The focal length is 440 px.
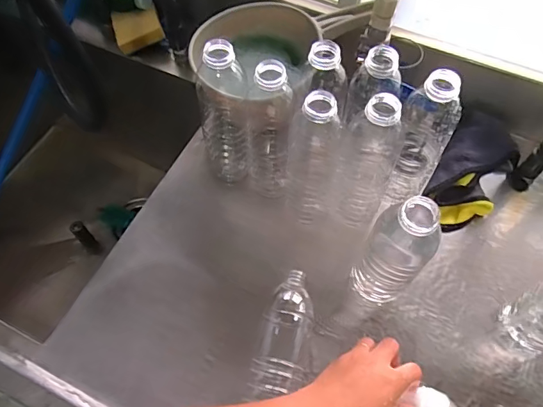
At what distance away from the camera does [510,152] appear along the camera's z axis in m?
0.605

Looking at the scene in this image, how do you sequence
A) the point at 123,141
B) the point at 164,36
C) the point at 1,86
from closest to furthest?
the point at 164,36 < the point at 123,141 < the point at 1,86

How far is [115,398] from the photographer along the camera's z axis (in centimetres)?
48.2

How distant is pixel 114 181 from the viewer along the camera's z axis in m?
1.063

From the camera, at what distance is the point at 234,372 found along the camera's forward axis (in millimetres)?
498

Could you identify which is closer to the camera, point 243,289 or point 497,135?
point 243,289

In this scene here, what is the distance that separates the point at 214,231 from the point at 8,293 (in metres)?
0.698

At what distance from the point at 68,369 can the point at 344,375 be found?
0.308m

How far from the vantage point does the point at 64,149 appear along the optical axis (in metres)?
0.950

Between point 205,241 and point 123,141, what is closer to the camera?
point 205,241

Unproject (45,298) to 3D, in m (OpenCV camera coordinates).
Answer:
(-0.530, 0.223, 1.028)

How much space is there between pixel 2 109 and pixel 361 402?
3.957 ft

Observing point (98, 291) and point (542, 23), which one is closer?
point (98, 291)

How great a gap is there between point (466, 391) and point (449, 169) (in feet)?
0.915

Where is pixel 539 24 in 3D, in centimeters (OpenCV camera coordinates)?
(38.9, -26.0, 63.5)

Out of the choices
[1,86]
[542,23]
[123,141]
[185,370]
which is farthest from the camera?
[1,86]

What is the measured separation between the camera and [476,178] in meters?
0.596

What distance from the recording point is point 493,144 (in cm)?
60.4

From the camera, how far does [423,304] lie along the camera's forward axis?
52.7 cm

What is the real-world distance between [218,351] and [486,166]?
43.2 cm

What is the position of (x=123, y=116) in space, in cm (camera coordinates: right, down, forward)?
(-32.8, -19.2, 96.8)

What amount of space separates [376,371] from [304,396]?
75mm

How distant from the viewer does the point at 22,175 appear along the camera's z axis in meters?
0.938
